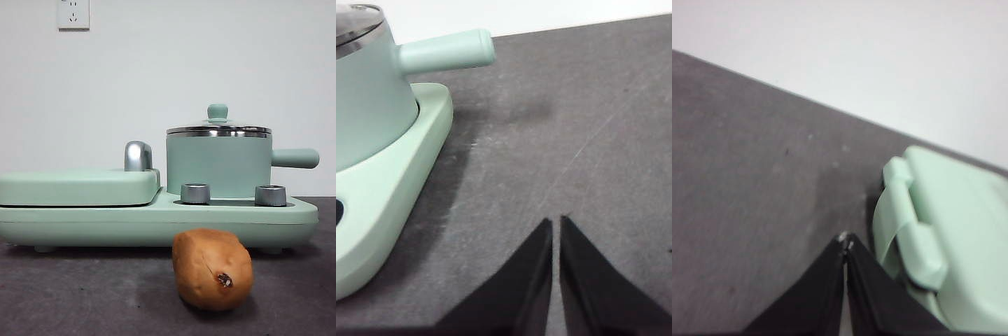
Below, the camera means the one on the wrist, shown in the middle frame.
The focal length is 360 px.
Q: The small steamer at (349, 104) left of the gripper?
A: yes
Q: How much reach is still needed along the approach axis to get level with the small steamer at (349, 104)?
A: Roughly 15.7 centimeters.
